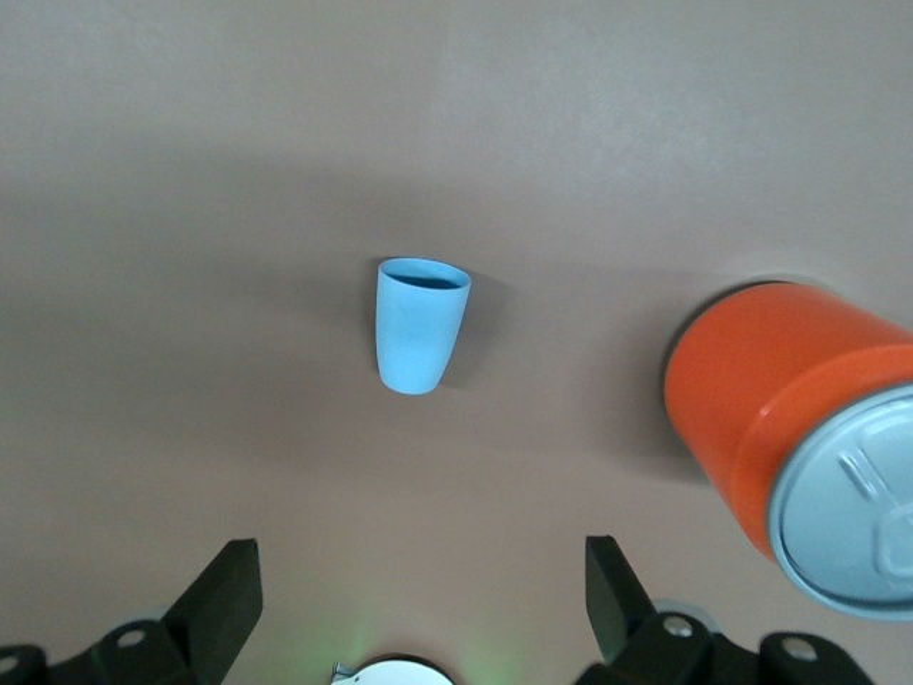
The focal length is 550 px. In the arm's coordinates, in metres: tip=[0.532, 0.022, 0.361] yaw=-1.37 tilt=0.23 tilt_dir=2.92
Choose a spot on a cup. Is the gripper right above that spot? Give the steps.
Cup: at (422, 293)
Where the gripper would land: (480, 284)
Error right in the picture ≈ -0.043 m
Error up in the picture ≈ 0.008 m
Picture right, in the arm's axes = (cos(yaw), sin(yaw)) = (cos(-1.37), sin(-1.37)) = (0.199, -0.980)
Picture up, in the arm's axes = (-sin(yaw), cos(yaw)) = (0.980, 0.199)
Move = error right × picture right + error up × picture up = -0.043 × (0.199, -0.980) + 0.008 × (0.980, 0.199) = (-0.001, 0.044) m
New position = tip + move = (0.532, 0.022) + (-0.001, 0.044) = (0.531, 0.066) m
Distance to move = √((-0.001)² + 0.044²) = 0.044 m
Lined up (within 0.02 m)? 0.044 ≥ 0.02, so no
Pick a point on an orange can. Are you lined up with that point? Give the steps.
Orange can: at (788, 384)
Where the gripper would land: (480, 284)
Error right in the picture ≈ 0.202 m
Error up in the picture ≈ -0.027 m
Picture right, in the arm's axes = (cos(yaw), sin(yaw)) = (cos(-1.37), sin(-1.37)) = (0.199, -0.980)
Picture up, in the arm's axes = (-sin(yaw), cos(yaw)) = (0.980, 0.199)
Move = error right × picture right + error up × picture up = 0.202 × (0.199, -0.980) + (-0.027) × (0.980, 0.199) = (0.014, -0.203) m
New position = tip + move = (0.532, 0.022) + (0.014, -0.203) = (0.546, -0.181) m
Distance to move = √(0.014² + (-0.203)²) = 0.203 m
Lined up (within 0.02 m)? 0.203 ≥ 0.02, so no
